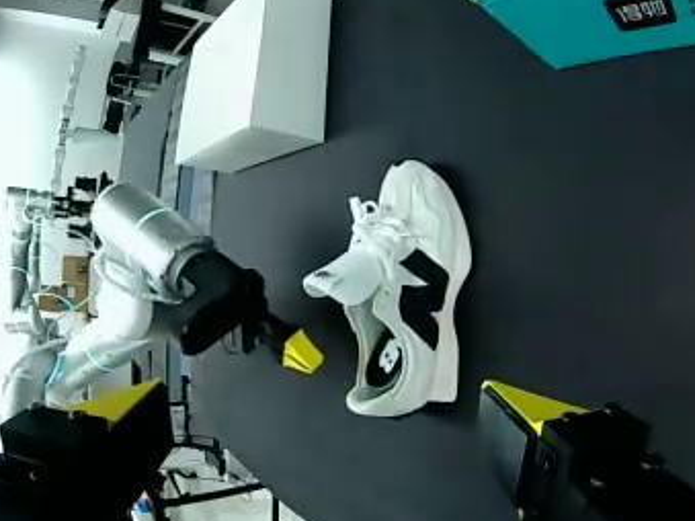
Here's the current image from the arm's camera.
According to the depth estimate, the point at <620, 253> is 33.8 cm from the camera.
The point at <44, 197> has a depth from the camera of 143.5 cm.
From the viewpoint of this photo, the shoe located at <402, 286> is 44.3 cm away.
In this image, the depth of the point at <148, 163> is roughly 173.2 cm.
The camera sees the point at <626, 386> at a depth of 32.3 cm.
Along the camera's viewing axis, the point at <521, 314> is 41.8 cm out.
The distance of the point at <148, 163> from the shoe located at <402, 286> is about 165.7 cm.
